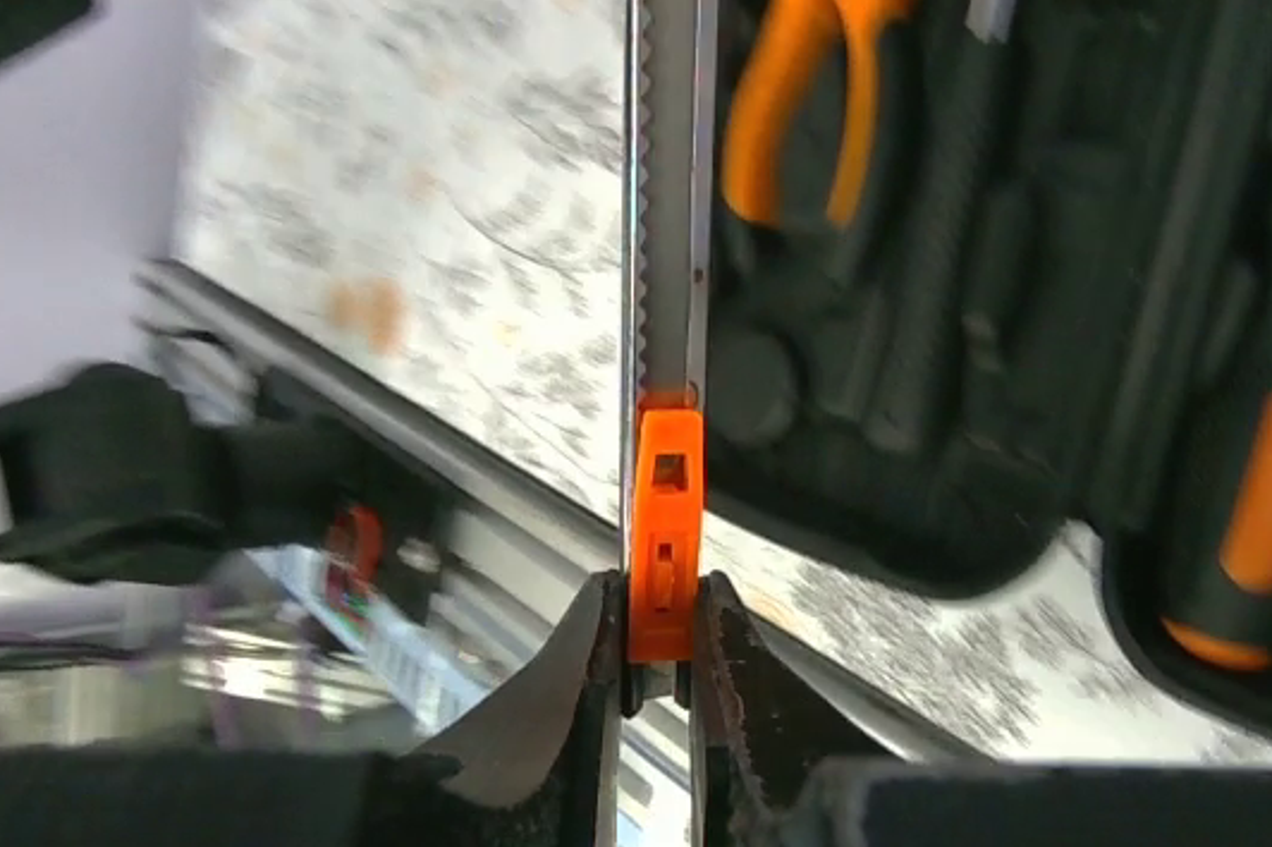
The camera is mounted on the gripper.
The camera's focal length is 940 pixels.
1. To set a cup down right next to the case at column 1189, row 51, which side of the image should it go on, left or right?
right
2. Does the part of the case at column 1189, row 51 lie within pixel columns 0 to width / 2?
no
